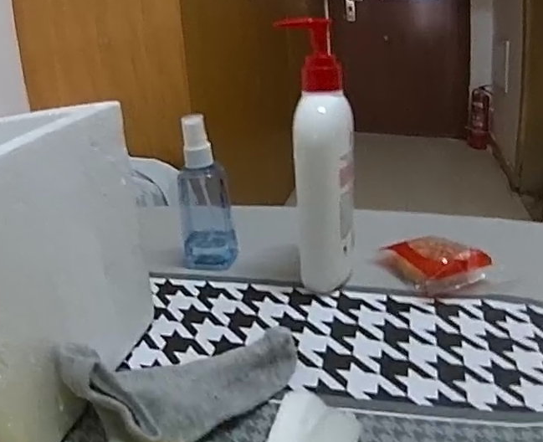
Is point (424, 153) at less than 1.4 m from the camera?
no
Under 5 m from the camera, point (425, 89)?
yes
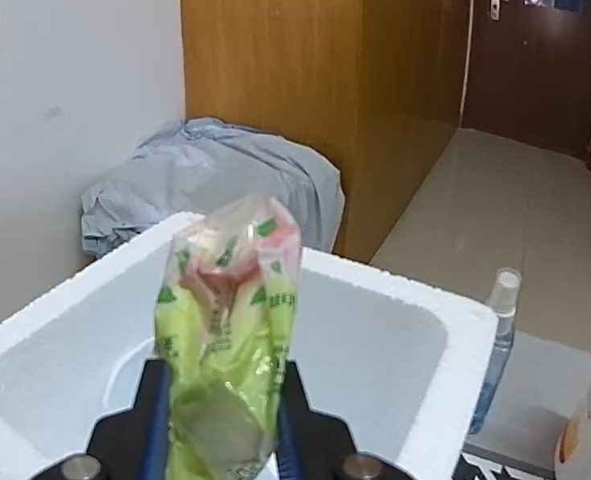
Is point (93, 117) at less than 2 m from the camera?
yes
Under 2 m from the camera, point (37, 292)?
yes
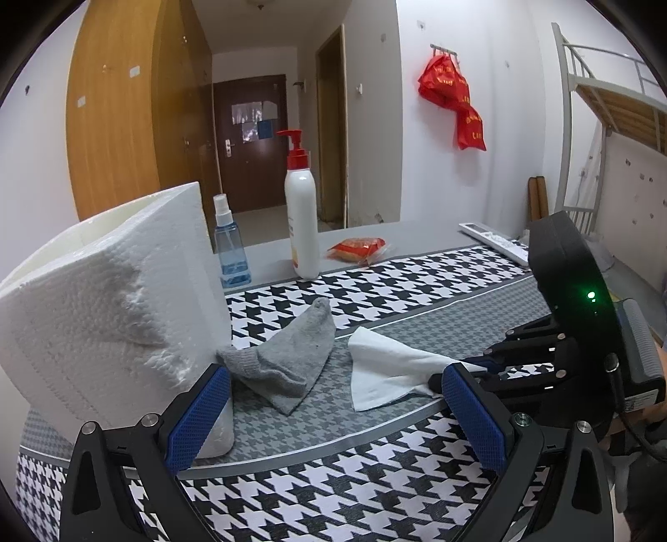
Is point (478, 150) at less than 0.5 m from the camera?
no
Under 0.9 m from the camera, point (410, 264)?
yes
